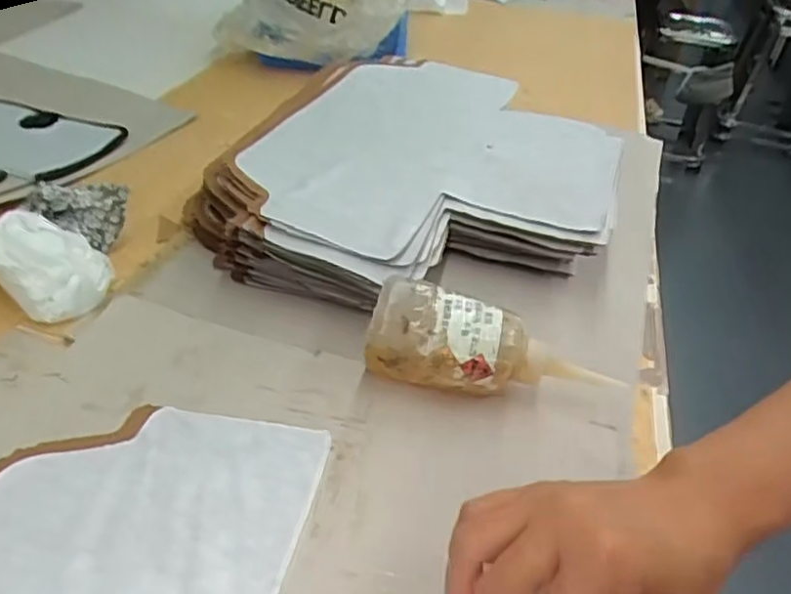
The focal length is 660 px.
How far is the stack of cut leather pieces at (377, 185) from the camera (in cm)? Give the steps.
Edges: (216, 157), (607, 242)
Actual size ≈ 38.9 cm
Size in pixels = √((607 - 216)² + (242 - 157)²) = 400 px
Depth = focal length · actual size / size in pixels = 660 · 38.9 / 400 = 64.2 cm
